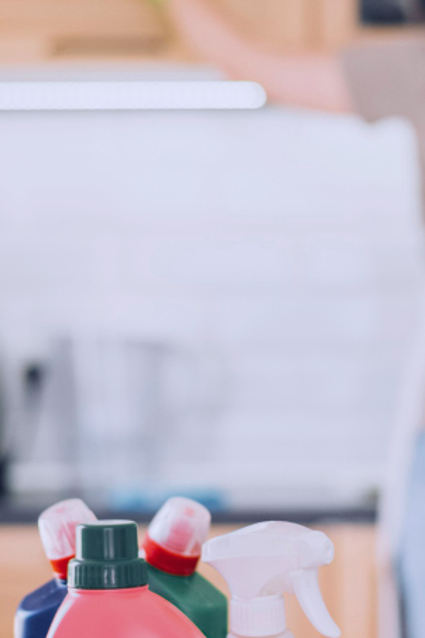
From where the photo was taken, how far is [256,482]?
2456 millimetres

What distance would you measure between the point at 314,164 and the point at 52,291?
0.54m

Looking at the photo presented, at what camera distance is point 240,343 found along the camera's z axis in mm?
2488

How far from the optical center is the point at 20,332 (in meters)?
2.51

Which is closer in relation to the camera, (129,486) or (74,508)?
(74,508)

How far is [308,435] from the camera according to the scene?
8.15 feet

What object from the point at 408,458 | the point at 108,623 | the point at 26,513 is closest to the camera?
the point at 108,623

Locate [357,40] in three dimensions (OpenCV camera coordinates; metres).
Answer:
(0.25, -0.47, 2.25)

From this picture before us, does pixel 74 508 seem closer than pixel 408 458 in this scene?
Yes

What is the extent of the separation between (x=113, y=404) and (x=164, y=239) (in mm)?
340

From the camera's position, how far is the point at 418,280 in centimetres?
246

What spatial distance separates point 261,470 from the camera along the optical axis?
98.0 inches

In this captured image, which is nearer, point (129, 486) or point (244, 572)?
point (244, 572)

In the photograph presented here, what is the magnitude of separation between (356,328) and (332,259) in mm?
137

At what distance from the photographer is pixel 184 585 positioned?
1.95ft

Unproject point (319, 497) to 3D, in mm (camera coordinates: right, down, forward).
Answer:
(170, 283, 2078)

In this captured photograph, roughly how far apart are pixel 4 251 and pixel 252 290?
469 millimetres

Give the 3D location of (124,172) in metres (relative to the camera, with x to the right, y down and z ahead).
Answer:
(-0.16, -0.27, 2.50)

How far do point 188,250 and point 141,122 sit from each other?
0.25 m

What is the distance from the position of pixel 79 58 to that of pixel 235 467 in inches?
31.5

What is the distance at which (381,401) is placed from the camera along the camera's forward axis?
8.10 feet

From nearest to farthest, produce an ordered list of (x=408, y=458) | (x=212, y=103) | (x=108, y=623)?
(x=108, y=623), (x=408, y=458), (x=212, y=103)

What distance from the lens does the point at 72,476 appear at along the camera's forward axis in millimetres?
2425
